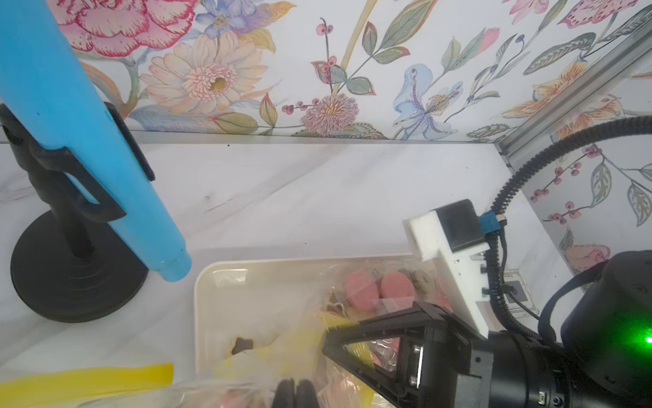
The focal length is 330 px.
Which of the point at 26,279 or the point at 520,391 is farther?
the point at 26,279

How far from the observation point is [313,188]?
1.493 ft

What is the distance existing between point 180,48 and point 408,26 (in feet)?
0.882

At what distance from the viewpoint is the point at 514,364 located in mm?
222

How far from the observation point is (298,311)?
351 millimetres

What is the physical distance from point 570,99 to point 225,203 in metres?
0.661

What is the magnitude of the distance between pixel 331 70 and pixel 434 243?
0.279 meters

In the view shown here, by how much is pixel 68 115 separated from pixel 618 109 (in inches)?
31.30

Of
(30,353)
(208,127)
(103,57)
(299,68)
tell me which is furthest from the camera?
(208,127)

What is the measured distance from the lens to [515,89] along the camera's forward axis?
610mm

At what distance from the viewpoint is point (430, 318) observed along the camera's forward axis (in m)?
0.231

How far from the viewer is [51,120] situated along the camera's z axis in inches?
5.14

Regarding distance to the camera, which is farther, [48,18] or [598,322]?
[598,322]

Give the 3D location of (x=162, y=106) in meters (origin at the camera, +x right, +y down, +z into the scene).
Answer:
(-0.201, -0.111, 0.387)

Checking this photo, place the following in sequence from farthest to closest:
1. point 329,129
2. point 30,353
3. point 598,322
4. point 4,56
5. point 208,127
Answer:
1. point 329,129
2. point 208,127
3. point 30,353
4. point 598,322
5. point 4,56

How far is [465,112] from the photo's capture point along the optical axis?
2.025ft

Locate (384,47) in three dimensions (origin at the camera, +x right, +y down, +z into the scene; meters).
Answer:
(0.072, -0.184, 0.428)

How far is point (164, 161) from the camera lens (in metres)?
0.378

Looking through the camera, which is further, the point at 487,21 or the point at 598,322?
the point at 487,21

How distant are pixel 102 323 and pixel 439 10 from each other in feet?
1.578

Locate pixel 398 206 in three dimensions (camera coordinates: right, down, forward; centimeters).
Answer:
(10.7, 0.5, 50.8)

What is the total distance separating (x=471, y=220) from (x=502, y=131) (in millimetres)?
581

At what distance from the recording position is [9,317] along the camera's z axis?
24.7cm
